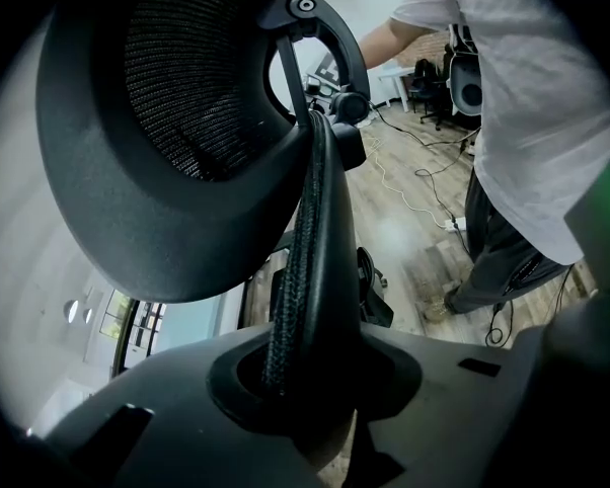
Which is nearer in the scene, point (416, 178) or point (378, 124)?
point (416, 178)

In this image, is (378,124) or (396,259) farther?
(378,124)

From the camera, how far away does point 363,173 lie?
2.031 metres

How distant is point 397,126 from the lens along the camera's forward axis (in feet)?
7.528

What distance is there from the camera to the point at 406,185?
58.19 inches

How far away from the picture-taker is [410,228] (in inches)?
47.59

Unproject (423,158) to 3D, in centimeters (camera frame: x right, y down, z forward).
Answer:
(154.2, -114.2, 154.7)

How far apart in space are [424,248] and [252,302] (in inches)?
74.92

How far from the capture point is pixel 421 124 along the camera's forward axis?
1.955 m

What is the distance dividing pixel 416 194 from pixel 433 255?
2.403ft

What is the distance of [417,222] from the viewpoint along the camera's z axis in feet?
3.919

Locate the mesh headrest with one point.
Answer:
(178,120)

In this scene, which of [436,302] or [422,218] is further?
[422,218]

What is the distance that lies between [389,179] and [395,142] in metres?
1.078

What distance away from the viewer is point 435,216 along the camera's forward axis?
1.119 metres

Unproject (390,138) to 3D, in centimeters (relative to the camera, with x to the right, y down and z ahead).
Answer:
(150.9, -190.7, 218.7)

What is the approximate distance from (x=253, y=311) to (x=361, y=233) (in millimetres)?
1499

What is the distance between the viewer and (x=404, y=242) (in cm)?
117.8
